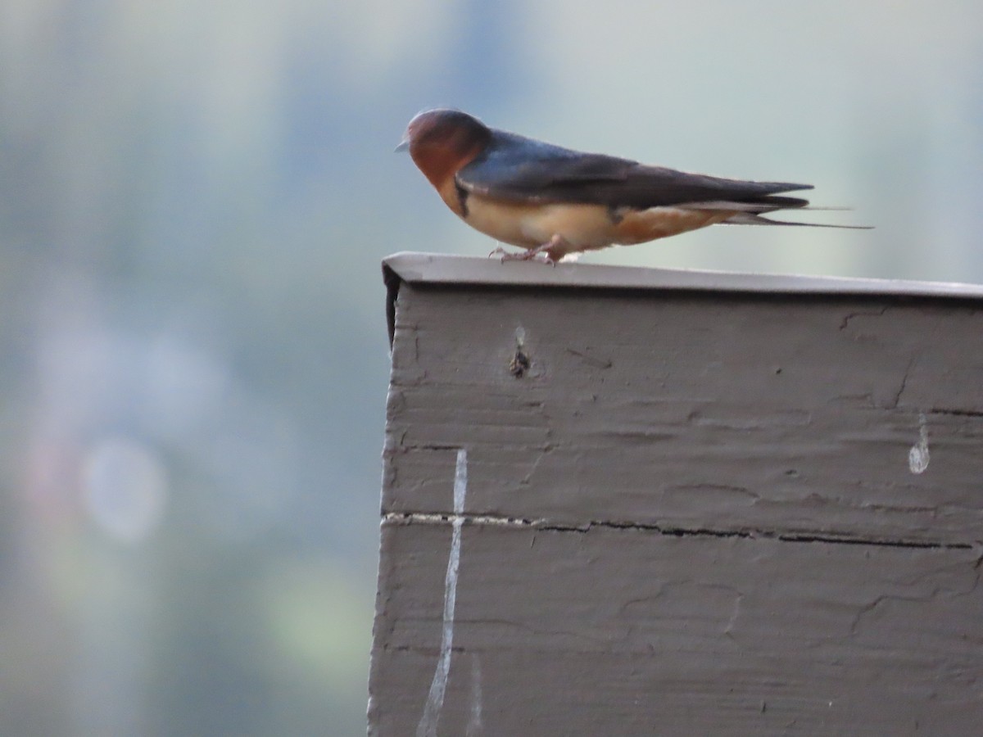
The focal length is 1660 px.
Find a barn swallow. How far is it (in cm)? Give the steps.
Pixel: (573, 192)
Opposite edges: (396, 148), (849, 227)
Span in pixels = √((849 − 396)² + (227 − 148)²) = 460 px
True span ≈ 15.0 cm
Depth = focal length × true span ÷ span in pixels = 1660 × 15.0 ÷ 460 = 54.1 cm
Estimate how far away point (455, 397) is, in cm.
45.2
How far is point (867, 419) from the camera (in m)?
0.446
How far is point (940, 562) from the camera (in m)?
0.441
